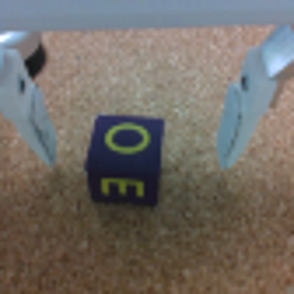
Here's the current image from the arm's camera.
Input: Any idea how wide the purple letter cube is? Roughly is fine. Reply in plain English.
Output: The real width of the purple letter cube is roughly 3 centimeters.
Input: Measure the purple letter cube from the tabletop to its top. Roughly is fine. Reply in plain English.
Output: The purple letter cube stands 4 centimeters high.
